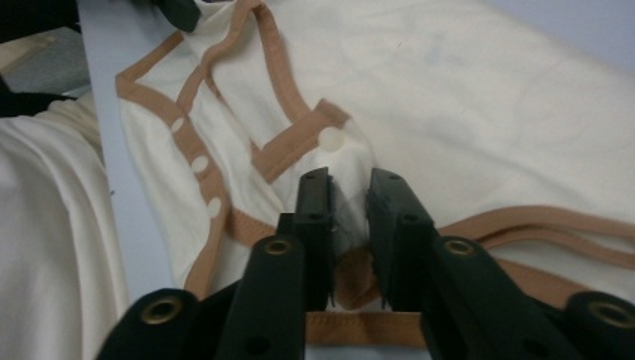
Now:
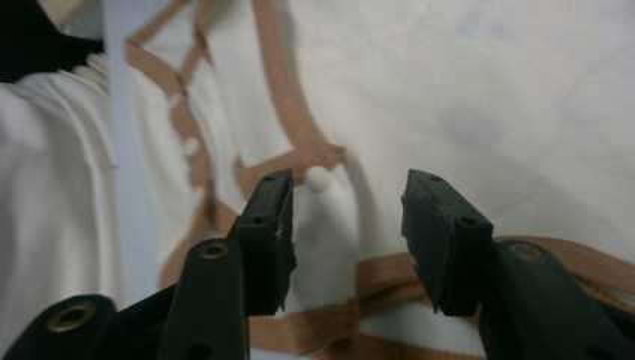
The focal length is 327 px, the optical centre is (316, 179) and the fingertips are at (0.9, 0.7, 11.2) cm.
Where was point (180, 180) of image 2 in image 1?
[189, 197]
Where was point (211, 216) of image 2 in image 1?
[230, 225]
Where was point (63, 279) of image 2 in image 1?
[38, 325]
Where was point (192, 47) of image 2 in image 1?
[191, 79]
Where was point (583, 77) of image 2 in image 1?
[526, 89]
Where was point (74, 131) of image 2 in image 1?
[45, 173]
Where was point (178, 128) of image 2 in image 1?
[184, 149]
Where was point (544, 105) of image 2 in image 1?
[503, 110]
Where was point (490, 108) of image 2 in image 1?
[463, 115]
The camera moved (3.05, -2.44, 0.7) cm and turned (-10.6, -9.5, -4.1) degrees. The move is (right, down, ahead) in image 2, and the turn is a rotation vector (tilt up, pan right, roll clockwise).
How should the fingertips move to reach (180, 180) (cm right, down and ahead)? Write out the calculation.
Same point in image 1: (189, 197)
Lens distortion: small
With the camera's turn undone = (189, 197) rotated by (10.6, 9.5, 4.1) degrees = (249, 130)
Parallax in x = 249 - 180 = 69 px
Pixels from centre = 249 - 316 = -67 px
Depth = (focal length × move right - pixels from centre × move ahead) / parallax = (327 × 3.05 - (-67) × 0.7) / 69 = (997.35 - (-46.9)) / 69 = 1044.25 / 69 = 15.1 cm
Right of the camera = (x - centre x) × depth / focal length = (180 - 316) × 15.1 / 327 = -6.3 cm
Down from the camera = (y - centre y) × depth / focal length = (180 - 179) × 15.1 / 327 = 0.0 cm
Offset = (right, down, depth) - fingertips = (-6.3, 0.0, 15.1) - (0.9, 0.7, 11.2) = (-7.2, -0.7, 3.9) cm
Would closing now pinch that exact spot? no
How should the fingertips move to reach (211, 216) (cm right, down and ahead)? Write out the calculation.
Same point in image 1: (230, 225)
Lens distortion: small
With the camera's turn undone = (230, 225) rotated by (10.6, 9.5, 4.1) degrees = (286, 160)
Parallax in x = 286 - 211 = 75 px
Pixels from centre = 286 - 316 = -30 px
Depth = (focal length × move right - pixels from centre × move ahead) / parallax = (327 × 3.05 - (-30) × 0.7) / 75 = (997.35 - (-21)) / 75 = 1018.35 / 75 = 13.6 cm
Right of the camera = (x - centre x) × depth / focal length = (211 - 316) × 13.6 / 327 = -4.4 cm
Down from the camera = (y - centre y) × depth / focal length = (216 - 179) × 13.6 / 327 = 1.5 cm
Offset = (right, down, depth) - fingertips = (-4.4, 1.5, 13.6) - (0.9, 0.7, 11.2) = (-5.3, 0.8, 2.4) cm
Would closing now pinch that exact spot? no
